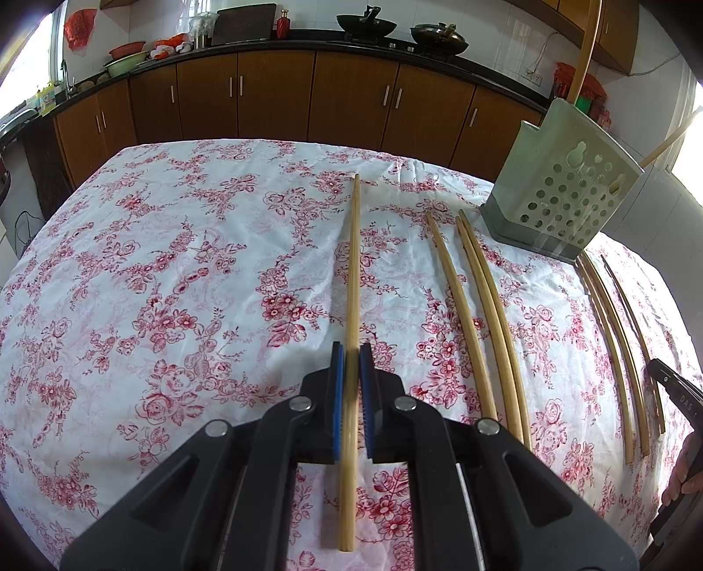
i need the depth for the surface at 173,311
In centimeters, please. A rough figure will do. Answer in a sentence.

Judging by eye, the surface at 173,311 is 13cm from the camera.

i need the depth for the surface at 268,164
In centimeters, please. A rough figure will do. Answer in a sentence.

Judging by eye, the surface at 268,164 is 24cm from the camera.

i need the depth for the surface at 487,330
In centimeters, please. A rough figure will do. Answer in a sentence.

Judging by eye, the surface at 487,330 is 15cm from the camera.

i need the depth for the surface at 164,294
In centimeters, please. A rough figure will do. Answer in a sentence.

Judging by eye, the surface at 164,294 is 13cm from the camera.

